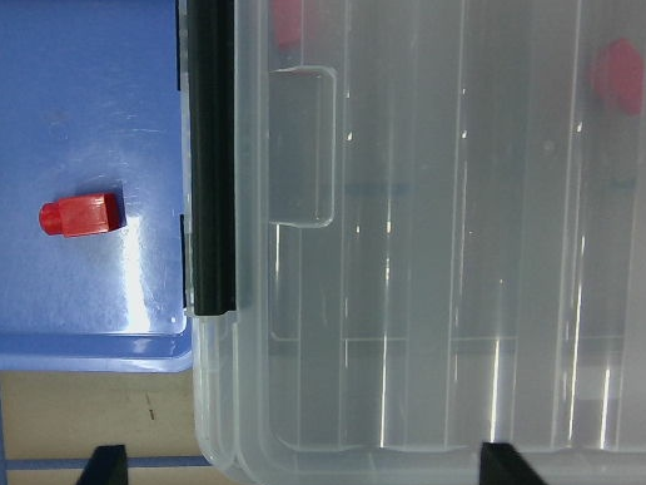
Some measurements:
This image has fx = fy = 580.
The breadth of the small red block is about 3.2 cm.
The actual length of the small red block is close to 6.3 cm.
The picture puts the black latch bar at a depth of 30.9 cm.
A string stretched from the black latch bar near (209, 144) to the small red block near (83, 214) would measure 19.1 cm.
